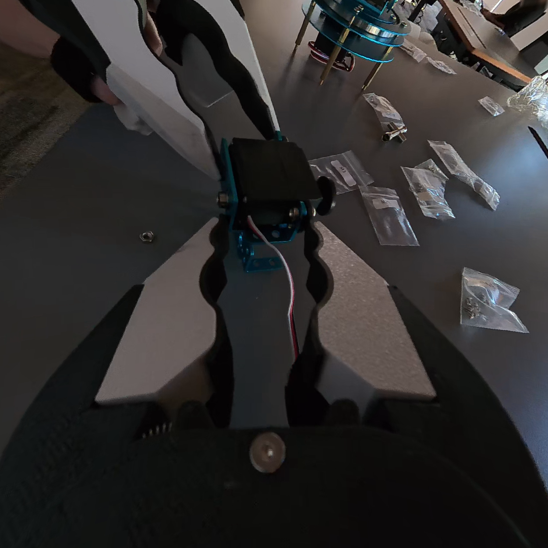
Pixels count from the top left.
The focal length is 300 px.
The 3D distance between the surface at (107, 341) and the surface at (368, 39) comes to 35 centimetres.
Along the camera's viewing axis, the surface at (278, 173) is 14 centimetres out.
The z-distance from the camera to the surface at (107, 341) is 8 centimetres.
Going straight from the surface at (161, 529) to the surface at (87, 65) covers 18 centimetres.
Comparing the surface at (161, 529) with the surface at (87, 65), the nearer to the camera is the surface at (161, 529).
